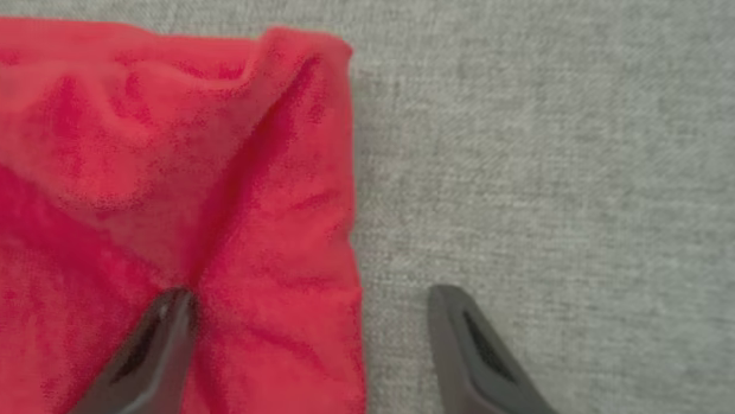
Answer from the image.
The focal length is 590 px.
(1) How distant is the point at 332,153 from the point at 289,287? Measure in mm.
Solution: 24 millimetres
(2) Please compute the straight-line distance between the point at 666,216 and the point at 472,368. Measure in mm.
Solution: 44 millimetres
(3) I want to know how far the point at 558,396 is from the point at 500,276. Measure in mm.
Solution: 21 millimetres
